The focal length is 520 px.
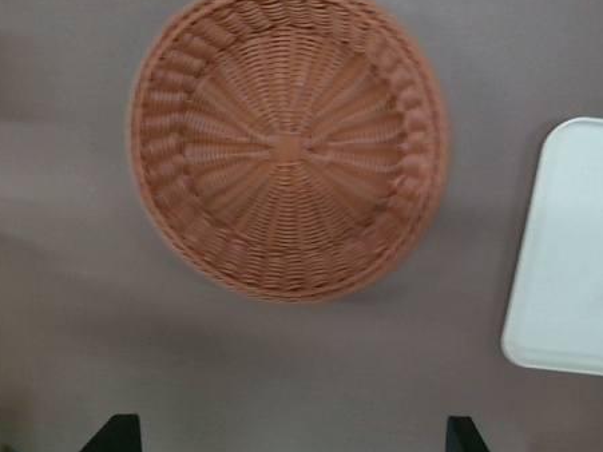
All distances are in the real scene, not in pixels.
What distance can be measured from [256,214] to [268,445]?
29.3cm

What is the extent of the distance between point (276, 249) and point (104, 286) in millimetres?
208

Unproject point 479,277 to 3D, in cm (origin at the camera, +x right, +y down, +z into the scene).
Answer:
(18.8, 5.5, 53.5)

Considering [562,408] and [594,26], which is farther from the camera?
[562,408]

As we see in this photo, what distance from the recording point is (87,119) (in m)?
0.553

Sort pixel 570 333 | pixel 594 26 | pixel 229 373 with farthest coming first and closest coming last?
pixel 229 373 > pixel 570 333 > pixel 594 26

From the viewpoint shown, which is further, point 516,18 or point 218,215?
point 218,215

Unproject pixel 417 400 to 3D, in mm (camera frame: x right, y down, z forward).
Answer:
(134, 202, 581)

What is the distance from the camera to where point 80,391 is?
2.098 feet

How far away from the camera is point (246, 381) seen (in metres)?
0.605

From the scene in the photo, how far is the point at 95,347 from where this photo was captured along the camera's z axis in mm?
621

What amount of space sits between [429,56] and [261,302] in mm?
308

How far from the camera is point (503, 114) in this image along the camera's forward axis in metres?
0.493

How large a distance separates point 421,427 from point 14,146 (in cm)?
54.7

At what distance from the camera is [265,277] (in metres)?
0.529

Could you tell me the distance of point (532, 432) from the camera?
1.873 ft

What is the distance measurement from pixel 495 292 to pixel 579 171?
14.7 centimetres

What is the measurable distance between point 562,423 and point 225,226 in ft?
1.445

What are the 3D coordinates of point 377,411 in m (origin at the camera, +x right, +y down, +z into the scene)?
(0.089, 0.217, 0.591)

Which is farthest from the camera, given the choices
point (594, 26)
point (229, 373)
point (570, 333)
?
point (229, 373)

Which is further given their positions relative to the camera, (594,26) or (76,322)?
(76,322)

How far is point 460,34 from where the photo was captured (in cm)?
48.1

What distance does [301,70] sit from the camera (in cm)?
49.9
